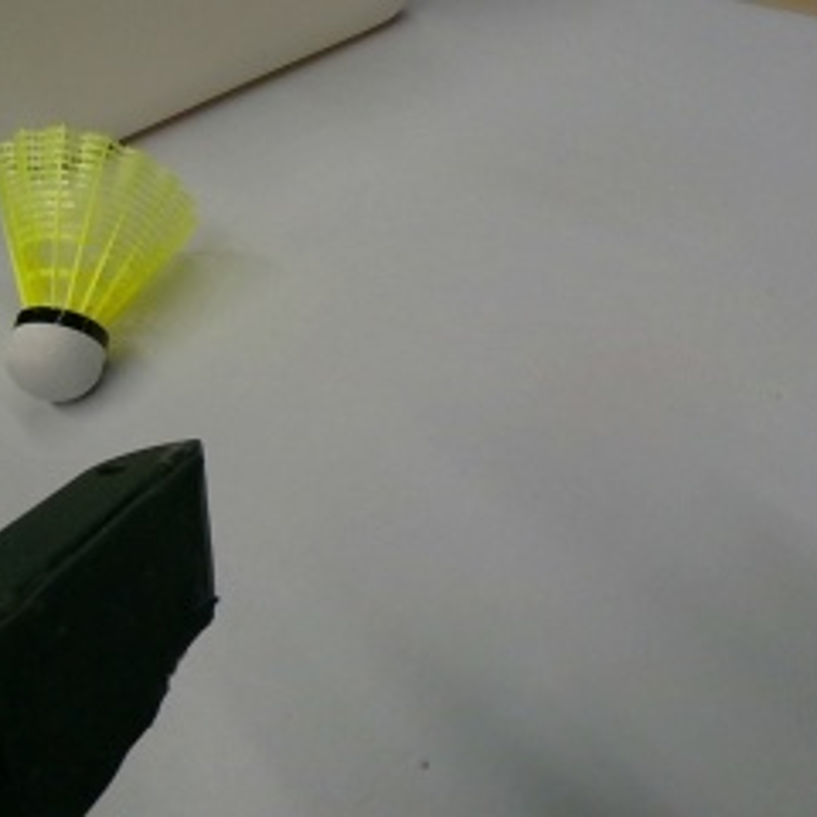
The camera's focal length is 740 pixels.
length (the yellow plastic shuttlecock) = 70 millimetres.
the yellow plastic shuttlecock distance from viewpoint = 236 millimetres.
